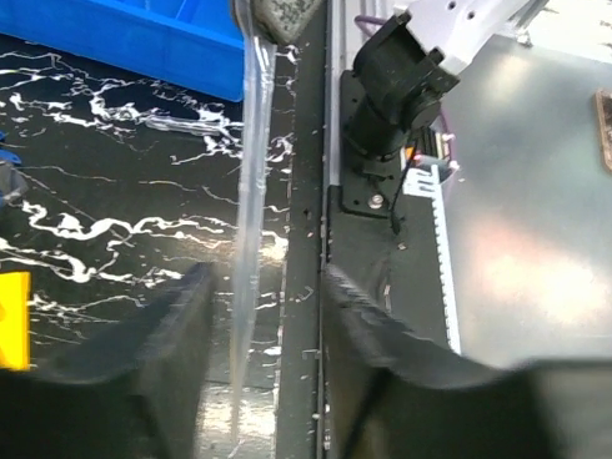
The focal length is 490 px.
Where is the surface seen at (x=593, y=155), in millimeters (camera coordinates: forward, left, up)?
(656, -375, 98)

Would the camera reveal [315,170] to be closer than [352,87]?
Yes

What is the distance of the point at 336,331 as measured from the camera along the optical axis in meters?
0.120

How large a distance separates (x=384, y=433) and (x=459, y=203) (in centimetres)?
51.3

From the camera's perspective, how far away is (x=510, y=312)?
0.509 m

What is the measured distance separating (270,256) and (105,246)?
0.492 ft

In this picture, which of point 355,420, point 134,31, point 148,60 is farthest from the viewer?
point 148,60

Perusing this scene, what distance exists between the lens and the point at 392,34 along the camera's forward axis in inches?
17.01

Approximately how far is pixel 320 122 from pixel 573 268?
12.85 inches

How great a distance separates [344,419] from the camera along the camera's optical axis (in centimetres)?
10.8

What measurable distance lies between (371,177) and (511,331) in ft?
0.680

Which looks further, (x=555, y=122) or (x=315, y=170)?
(x=555, y=122)

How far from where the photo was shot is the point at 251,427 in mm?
390

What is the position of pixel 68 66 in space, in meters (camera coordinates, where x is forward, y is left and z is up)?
(0.494, 0.254, 0.174)

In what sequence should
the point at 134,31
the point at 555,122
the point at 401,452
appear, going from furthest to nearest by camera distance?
the point at 555,122 → the point at 134,31 → the point at 401,452

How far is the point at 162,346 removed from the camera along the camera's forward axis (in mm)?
84

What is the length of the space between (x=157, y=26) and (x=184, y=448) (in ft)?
1.433

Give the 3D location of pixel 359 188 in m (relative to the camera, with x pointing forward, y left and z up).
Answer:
(0.516, -0.055, 0.043)

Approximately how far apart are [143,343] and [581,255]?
591mm

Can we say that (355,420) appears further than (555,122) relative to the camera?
No

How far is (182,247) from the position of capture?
441mm

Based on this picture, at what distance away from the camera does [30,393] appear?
0.137 ft

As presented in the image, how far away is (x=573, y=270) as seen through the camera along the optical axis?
0.557 meters
